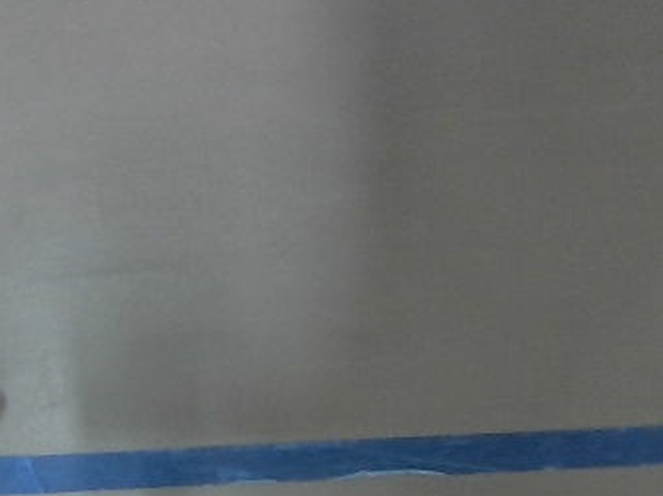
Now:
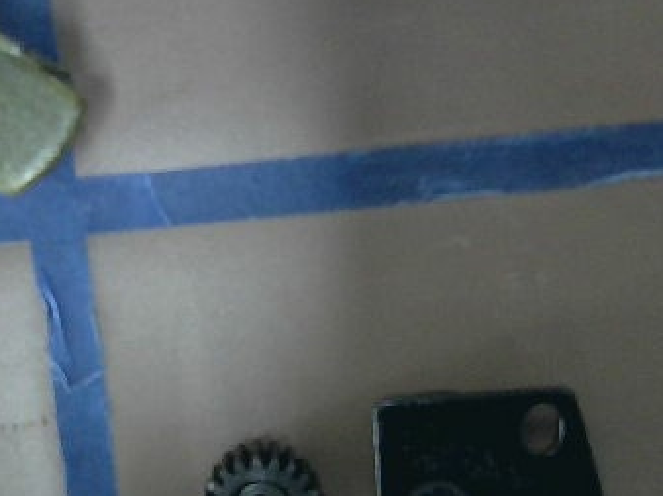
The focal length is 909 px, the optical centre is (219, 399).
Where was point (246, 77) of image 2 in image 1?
[97, 398]
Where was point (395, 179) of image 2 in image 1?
[200, 469]
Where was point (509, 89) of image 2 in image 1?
[277, 415]
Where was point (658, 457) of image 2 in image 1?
out of view
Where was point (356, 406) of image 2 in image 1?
out of view
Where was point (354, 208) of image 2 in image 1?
[172, 487]
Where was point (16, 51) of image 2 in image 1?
out of view
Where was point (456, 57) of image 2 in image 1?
[241, 393]
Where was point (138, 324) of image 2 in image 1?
out of view
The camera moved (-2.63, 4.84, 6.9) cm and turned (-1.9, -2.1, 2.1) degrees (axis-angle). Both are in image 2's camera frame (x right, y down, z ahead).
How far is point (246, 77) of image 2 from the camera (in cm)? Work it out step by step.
Same point in image 1: (97, 398)
Lens distortion: small
With the camera's turn undone = (97, 398) rotated by (1.9, 2.1, -2.1) degrees = (130, 372)
Disparity in y = 372 − 77 = 295 px
Pixels from centre = 372 − 399 = -27 px
Depth = (focal length × move down − pixels from centre × move ahead) / disparity = (909 × 4.84 − (-27) × 6.9) / 295 = (4399.56 − (-186.3)) / 295 = 4585.86 / 295 = 15.5 cm
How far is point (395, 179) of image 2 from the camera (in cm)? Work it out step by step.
Same point in image 1: (200, 469)
Lens distortion: small
With the camera's turn undone = (200, 469) rotated by (1.9, 2.1, -2.1) degrees = (235, 439)
Disparity in y = 439 − 179 = 260 px
Pixels from centre = 439 − 399 = 40 px
Depth = (focal length × move down − pixels from centre × move ahead) / disparity = (909 × 4.84 − 40 × 6.9) / 260 = (4399.56 − 276) / 260 = 4123.56 / 260 = 15.9 cm
